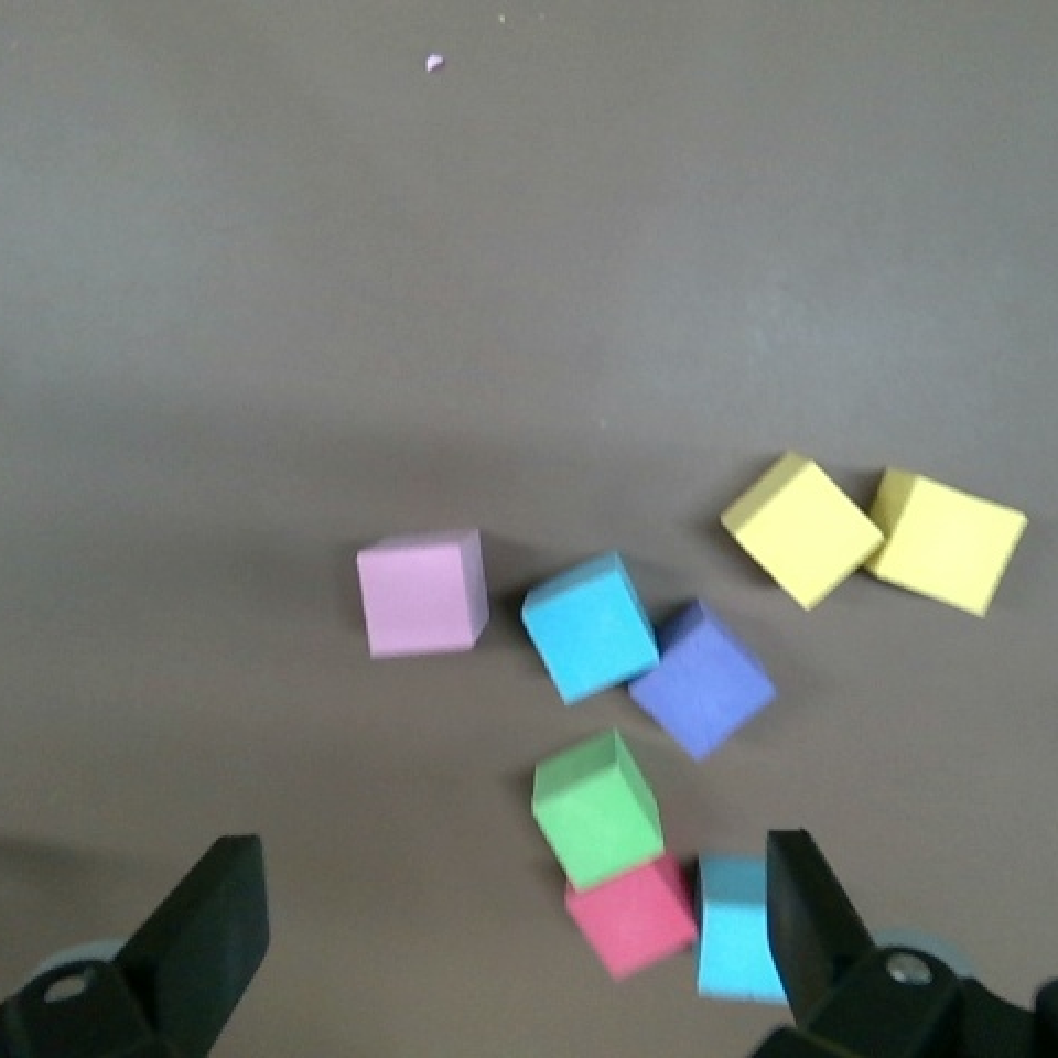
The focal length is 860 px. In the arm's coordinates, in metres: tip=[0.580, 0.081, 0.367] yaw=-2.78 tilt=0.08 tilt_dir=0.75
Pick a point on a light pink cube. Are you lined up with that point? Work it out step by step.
Light pink cube: pixel (424, 583)
Going straight down, the gripper lands at: (597, 538)
Offset right in the image ≈ -0.094 m
Offset up in the image ≈ -0.014 m
Image right, in the arm's axes = (cos(yaw), sin(yaw)) = (cos(-2.78), sin(-2.78)) = (-0.935, -0.354)
Image up, in the arm's axes = (-sin(yaw), cos(yaw)) = (0.354, -0.935)
Move = offset right * image right + offset up * image up = -0.094 * (-0.935, -0.354) + (-0.014) * (0.354, -0.935) = (0.083, 0.046) m
New position = tip + move = (0.580, 0.081) + (0.083, 0.046) = (0.663, 0.127) m
Length of the move = sqrt(0.083^2 + 0.046^2) = 0.095 m
Lined up (within 0.02 m)? 0.095 >= 0.02, so no
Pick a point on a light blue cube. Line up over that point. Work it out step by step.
Light blue cube: pixel (585, 618)
Going straight down, the gripper lands at: (597, 538)
Offset right in the image ≈ -0.005 m
Offset up in the image ≈ -0.036 m
Image right, in the arm's axes = (cos(yaw), sin(yaw)) = (cos(-2.78), sin(-2.78)) = (-0.935, -0.354)
Image up, in the arm's axes = (-sin(yaw), cos(yaw)) = (0.354, -0.935)
Move = offset right * image right + offset up * image up = -0.005 * (-0.935, -0.354) + (-0.036) * (0.354, -0.935) = (-0.008, 0.035) m
New position = tip + move = (0.580, 0.081) + (-0.008, 0.035) = (0.572, 0.116) m
Length of the move = sqrt((-0.008)^2 + 0.035^2) = 0.036 m
Lined up before the move (within 0.02 m)? 0.036 >= 0.02, so no
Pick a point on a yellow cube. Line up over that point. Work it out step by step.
Yellow cube: pixel (796, 523)
Going straight down, the gripper lands at: (597, 538)
Offset right in the image ≈ 0.111 m
Offset up in the image ≈ 0.018 m
Image right, in the arm's axes = (cos(yaw), sin(yaw)) = (cos(-2.78), sin(-2.78)) = (-0.935, -0.354)
Image up, in the arm's axes = (-sin(yaw), cos(yaw)) = (0.354, -0.935)
Move = offset right * image right + offset up * image up = 0.111 * (-0.935, -0.354) + 0.018 * (0.354, -0.935) = (-0.097, -0.056) m
New position = tip + move = (0.580, 0.081) + (-0.097, -0.056) = (0.483, 0.025) m
Length of the move = sqrt((-0.097)^2 + (-0.056)^2) = 0.112 m
Lined up before the move (within 0.02 m)? 0.112 >= 0.02, so no
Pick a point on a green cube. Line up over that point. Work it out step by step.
Green cube: pixel (596, 805)
Going straight down, the gripper lands at: (597, 538)
Offset right in the image ≈ 0.000 m
Offset up in the image ≈ -0.150 m
Image right, in the arm's axes = (cos(yaw), sin(yaw)) = (cos(-2.78), sin(-2.78)) = (-0.935, -0.354)
Image up, in the arm's axes = (-sin(yaw), cos(yaw)) = (0.354, -0.935)
Move = offset right * image right + offset up * image up = 0.000 * (-0.935, -0.354) + (-0.150) * (0.354, -0.935) = (-0.053, 0.140) m
New position = tip + move = (0.580, 0.081) + (-0.053, 0.140) = (0.527, 0.221) m
Length of the move = sqrt((-0.053)^2 + 0.140^2) = 0.150 m
Lined up before the move (within 0.02 m)? 0.150 >= 0.02, so no
